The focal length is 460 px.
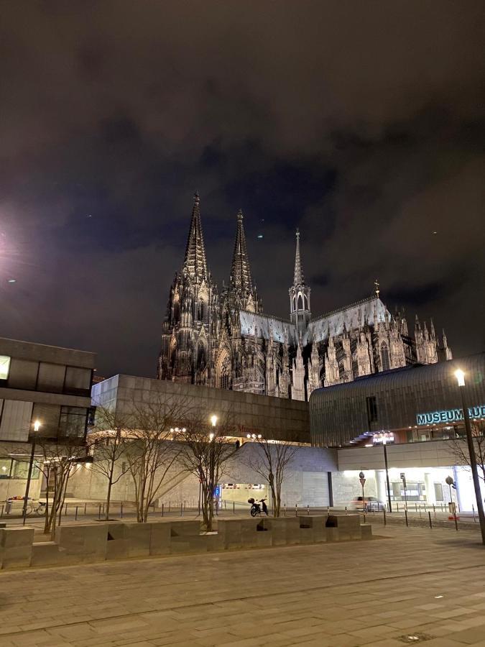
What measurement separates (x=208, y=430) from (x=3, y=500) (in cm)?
1679

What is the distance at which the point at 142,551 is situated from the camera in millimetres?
13055

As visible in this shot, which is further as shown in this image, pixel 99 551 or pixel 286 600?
pixel 99 551

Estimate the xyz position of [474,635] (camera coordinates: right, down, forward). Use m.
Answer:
(3.02, 4.06, 5.95)

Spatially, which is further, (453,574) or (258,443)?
(258,443)

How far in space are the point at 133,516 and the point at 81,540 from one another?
1567cm

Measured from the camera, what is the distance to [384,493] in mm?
45344

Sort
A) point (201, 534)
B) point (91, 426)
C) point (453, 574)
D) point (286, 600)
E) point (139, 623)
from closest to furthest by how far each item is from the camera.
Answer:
point (139, 623) → point (286, 600) → point (453, 574) → point (201, 534) → point (91, 426)

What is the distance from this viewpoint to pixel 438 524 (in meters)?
23.8

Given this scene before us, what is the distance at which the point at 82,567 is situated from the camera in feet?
37.3

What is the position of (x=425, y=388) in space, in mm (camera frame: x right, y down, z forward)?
(18109, 6452, 45375)

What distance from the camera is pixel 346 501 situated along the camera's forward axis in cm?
4753

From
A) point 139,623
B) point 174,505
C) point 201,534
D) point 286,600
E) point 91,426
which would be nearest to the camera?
point 139,623

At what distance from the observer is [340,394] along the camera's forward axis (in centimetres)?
5309

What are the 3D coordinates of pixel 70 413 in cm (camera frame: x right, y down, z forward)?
(-1551, 811, 4112)

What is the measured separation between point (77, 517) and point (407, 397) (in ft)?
111

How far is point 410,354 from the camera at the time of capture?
7731 cm

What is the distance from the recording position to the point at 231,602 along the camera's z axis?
7.89m

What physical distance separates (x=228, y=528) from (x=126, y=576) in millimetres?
5030

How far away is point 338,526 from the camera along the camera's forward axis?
17.1m

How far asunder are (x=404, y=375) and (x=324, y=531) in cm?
3388

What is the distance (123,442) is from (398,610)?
28.7m

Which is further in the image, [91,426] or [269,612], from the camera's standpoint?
[91,426]
